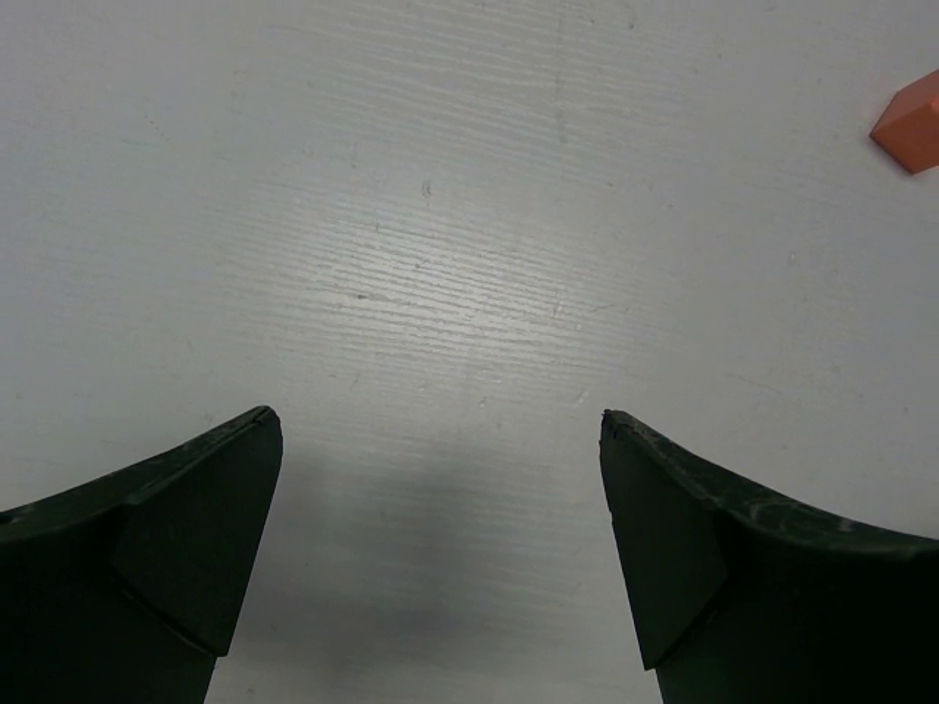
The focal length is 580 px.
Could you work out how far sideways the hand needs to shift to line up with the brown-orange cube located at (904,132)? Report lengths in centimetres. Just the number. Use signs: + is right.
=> 20
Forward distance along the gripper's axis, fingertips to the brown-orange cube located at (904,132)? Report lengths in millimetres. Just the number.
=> 161
